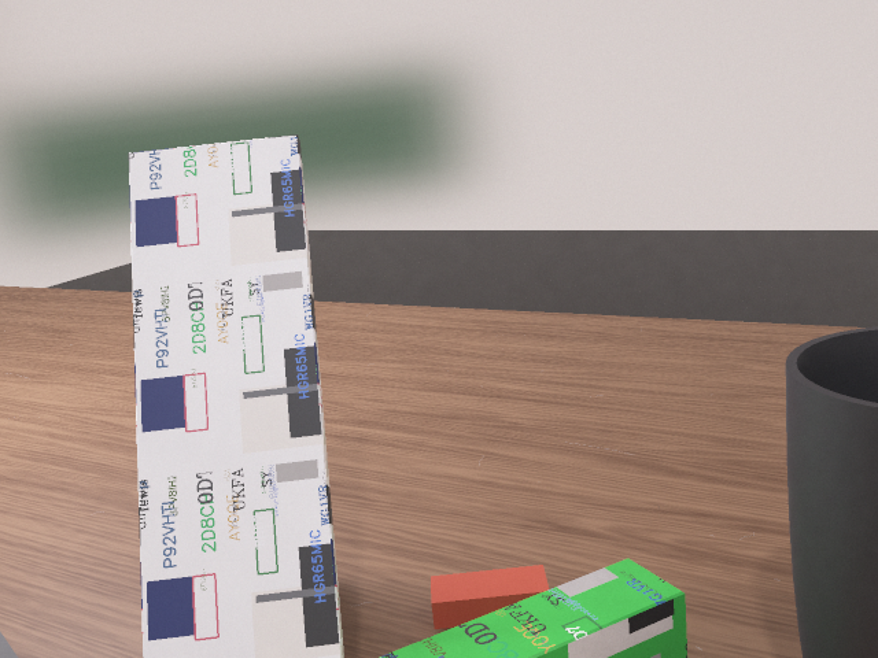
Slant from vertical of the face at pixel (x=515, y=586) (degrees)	90
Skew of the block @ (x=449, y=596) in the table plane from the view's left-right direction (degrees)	1
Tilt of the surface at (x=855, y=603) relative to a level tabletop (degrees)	87
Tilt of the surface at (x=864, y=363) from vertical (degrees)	0
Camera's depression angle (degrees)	15
